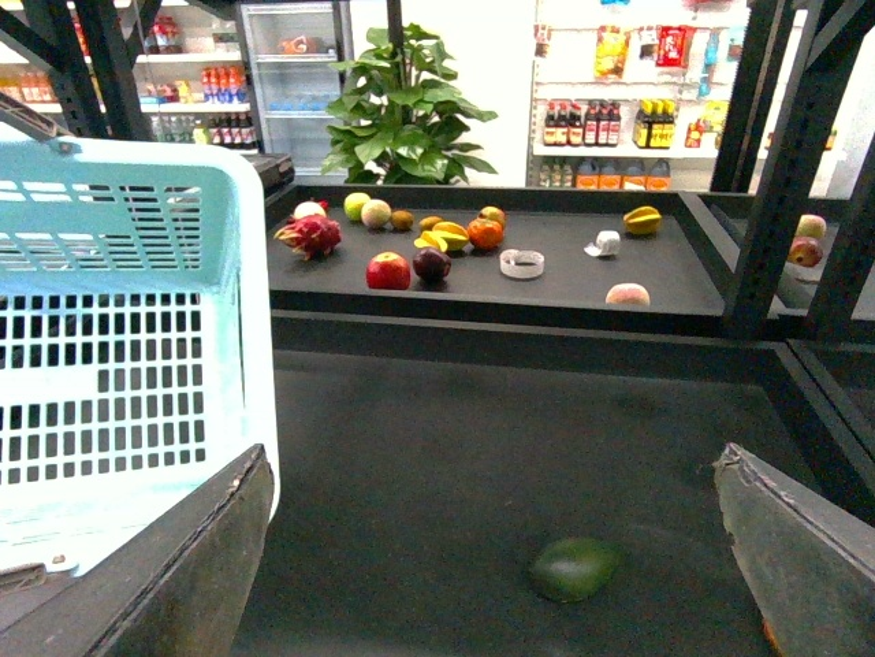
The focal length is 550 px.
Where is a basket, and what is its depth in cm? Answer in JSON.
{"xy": [134, 307], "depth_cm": 49.4}
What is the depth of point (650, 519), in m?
0.625
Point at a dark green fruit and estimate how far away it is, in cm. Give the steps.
Pixel: (572, 567)
Edges: (545, 596), (600, 541)
Apparent size = √((600 - 545)² + (596 - 541)²) = 78 px
Real size ≈ 7.8 cm
Depth = focal length · real size / apparent size = 550 · 7.8 / 78 = 55.0 cm
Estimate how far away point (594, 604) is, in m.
0.539
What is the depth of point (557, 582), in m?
0.531
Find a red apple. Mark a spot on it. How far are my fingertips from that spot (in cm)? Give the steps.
Where the fingertips would meet: at (480, 457), depth ≈ 10.0 cm
Red apple: at (387, 273), depth ≈ 111.2 cm
Ahead = object depth - fingertip depth = 111.2 - 10.0 = 101.2 cm
Right of the fingertips ≈ -11.0 cm
Down from the fingertips ≈ -14.9 cm
Distance = √(ahead² + right² + down²) = √(101.2² + (-11.0)² + (-14.9)²) = 102.9 cm
